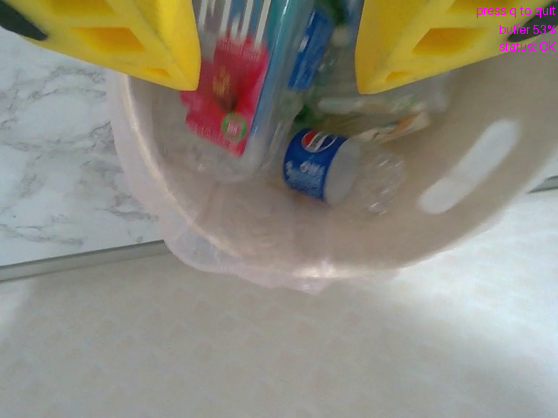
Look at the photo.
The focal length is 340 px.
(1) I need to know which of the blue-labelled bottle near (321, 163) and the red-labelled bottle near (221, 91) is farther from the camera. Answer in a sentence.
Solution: I'd go with the blue-labelled bottle.
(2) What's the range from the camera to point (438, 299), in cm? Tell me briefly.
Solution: Estimated at 46.0 centimeters.
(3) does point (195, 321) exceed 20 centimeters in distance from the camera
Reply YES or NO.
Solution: YES
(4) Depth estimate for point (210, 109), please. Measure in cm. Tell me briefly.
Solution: Looks like 16.2 centimeters.
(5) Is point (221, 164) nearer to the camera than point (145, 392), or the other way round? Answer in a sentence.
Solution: The nearer one is point (221, 164).
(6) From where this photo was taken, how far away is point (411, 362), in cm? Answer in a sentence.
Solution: It's 38.4 centimeters away.
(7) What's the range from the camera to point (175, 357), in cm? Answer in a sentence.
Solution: That's 40.7 centimeters.
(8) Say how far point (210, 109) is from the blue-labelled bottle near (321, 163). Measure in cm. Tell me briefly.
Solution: Roughly 12.2 centimeters in a straight line.
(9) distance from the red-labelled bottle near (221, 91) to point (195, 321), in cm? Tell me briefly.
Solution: Estimated: 36.8 centimeters.
